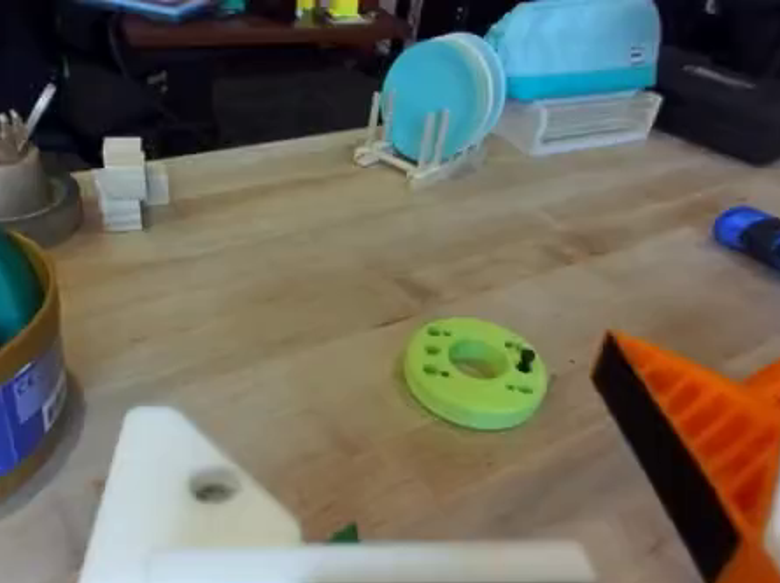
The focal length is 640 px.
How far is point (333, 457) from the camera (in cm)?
36.6
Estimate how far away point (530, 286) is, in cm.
51.7
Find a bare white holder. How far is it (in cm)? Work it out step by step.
Pixel: (435, 167)
Edge pixels: (410, 180), (432, 112)
Span in pixels = sqrt((432 - 410)**2 + (180 - 112)**2) = 71 px
Actual span ~ 6.8 cm
Distance from the camera = focal length * actual span / span in pixels = 640 * 6.8 / 71 = 61.3 cm
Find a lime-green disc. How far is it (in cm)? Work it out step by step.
Pixel: (474, 368)
Edge pixels: (408, 351), (542, 396)
Span in pixels = sqrt((542 - 408)**2 + (396 - 351)**2) = 141 px
Actual span ~ 8.6 cm
Distance from the camera = focal length * actual span / span in pixels = 640 * 8.6 / 141 = 39.0 cm
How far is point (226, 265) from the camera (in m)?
0.51
